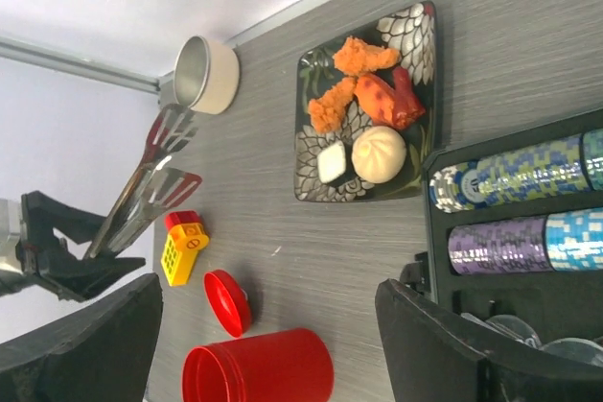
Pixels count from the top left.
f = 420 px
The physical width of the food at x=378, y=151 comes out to 57 millimetres.
